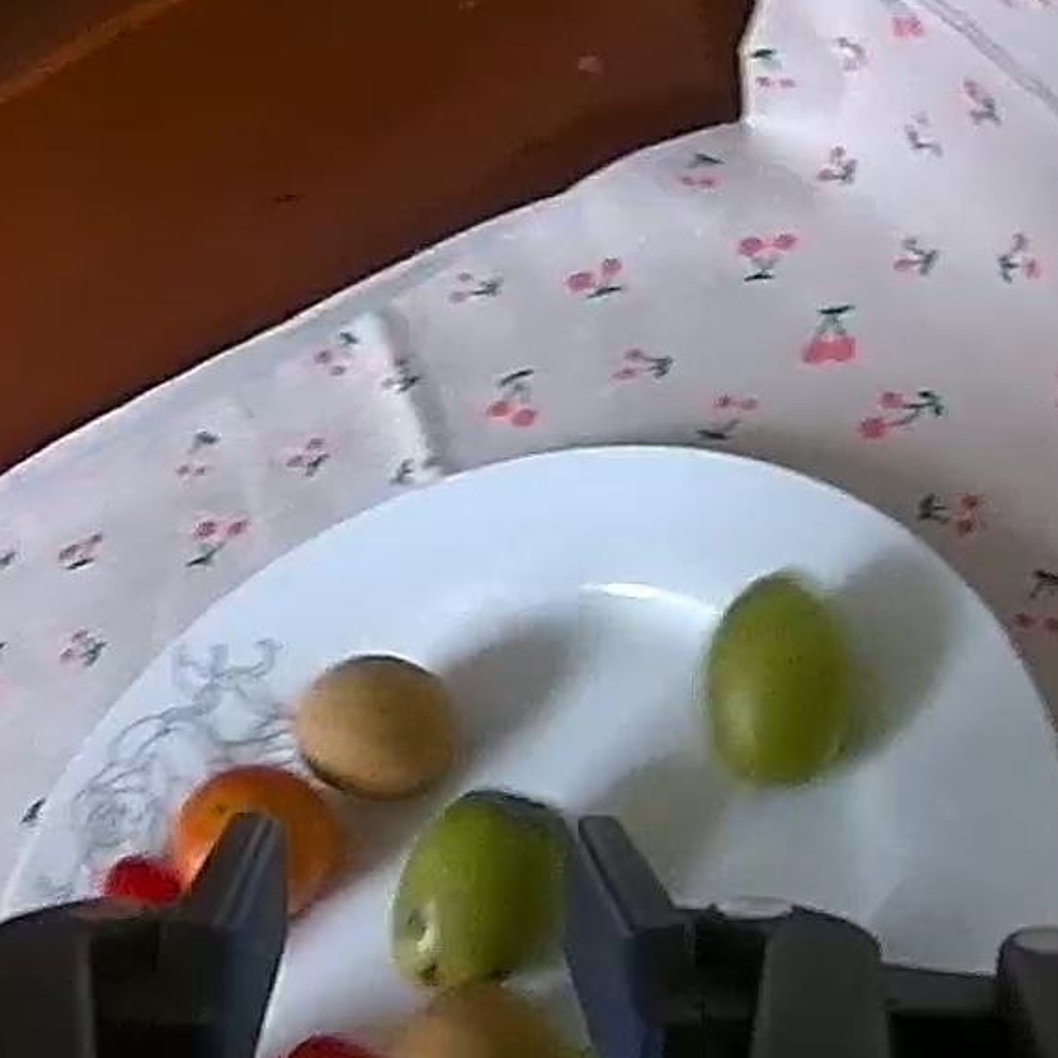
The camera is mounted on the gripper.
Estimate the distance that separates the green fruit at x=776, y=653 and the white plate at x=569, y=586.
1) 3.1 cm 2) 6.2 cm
2
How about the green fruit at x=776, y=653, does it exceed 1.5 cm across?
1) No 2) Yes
2
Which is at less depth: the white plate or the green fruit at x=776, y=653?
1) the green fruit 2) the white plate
1
